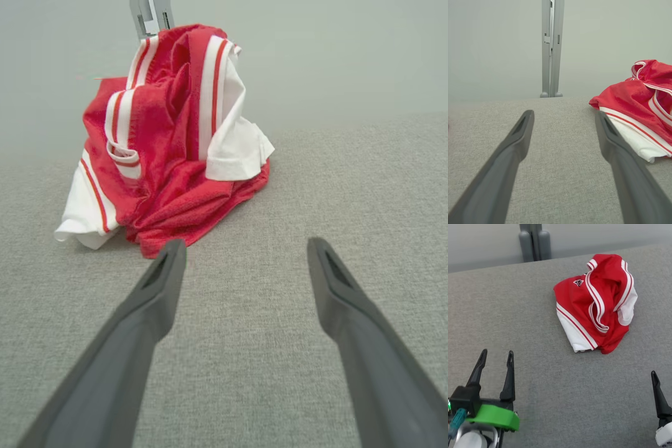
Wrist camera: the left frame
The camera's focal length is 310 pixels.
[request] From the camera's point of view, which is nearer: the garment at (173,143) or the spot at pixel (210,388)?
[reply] Between the garment at (173,143) and the spot at pixel (210,388), the one closer to the camera is the spot at pixel (210,388).
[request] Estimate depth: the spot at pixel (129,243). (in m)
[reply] The estimated depth of the spot at pixel (129,243) from the camera is 0.250m.
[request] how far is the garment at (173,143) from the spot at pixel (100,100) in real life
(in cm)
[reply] Between the spot at pixel (100,100) and the garment at (173,143), the distance is 7.7cm.
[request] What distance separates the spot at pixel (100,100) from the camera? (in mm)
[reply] The spot at pixel (100,100) is at a depth of 259mm.
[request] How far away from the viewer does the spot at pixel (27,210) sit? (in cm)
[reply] Looking through the camera, the spot at pixel (27,210) is about 31.4cm away.
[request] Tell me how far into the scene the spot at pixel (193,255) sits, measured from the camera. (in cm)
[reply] The camera sees the spot at pixel (193,255) at a depth of 23.0cm.
